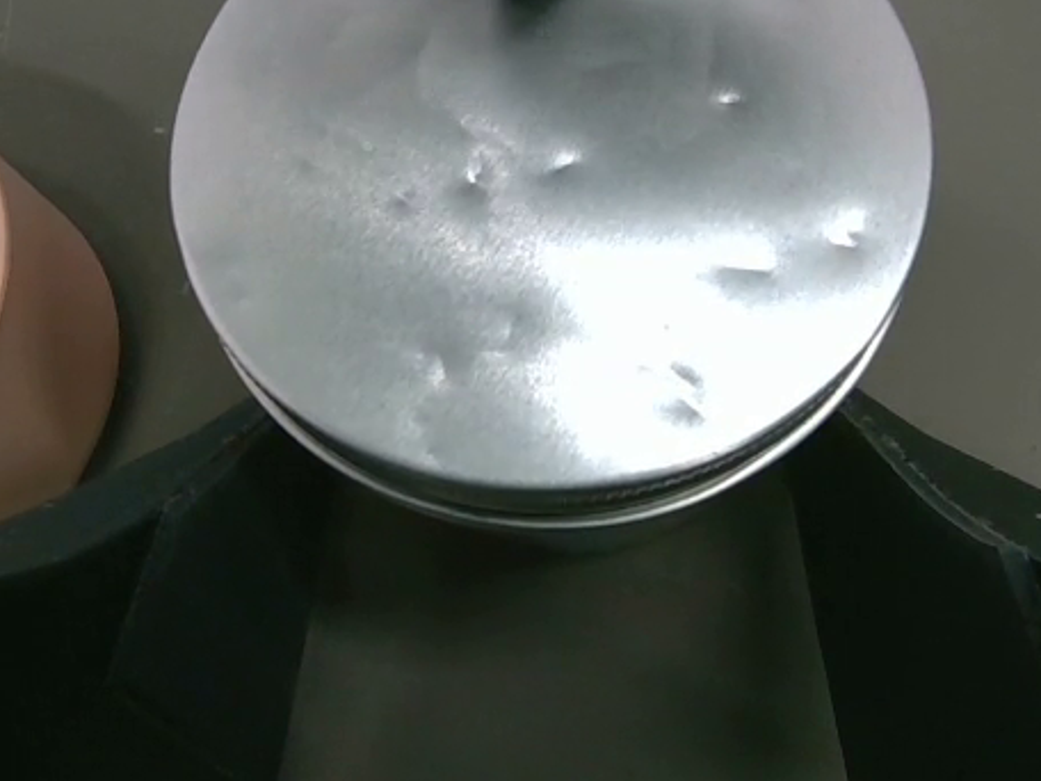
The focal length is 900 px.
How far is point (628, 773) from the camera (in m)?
0.13
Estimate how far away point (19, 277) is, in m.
0.12
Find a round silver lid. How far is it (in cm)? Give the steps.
Pixel: (567, 240)
Edge pixels: (177, 218), (927, 130)
Span in pixels = √((927 − 177)² + (218 − 130)²) = 755 px
Physical span ≈ 7.7 cm
Distance = focal length × physical span ÷ span in pixels = 900 × 7.7 ÷ 755 = 9.2 cm
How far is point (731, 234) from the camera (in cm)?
8.7
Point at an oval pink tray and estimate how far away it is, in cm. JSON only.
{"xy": [7, 439], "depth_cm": 11.9}
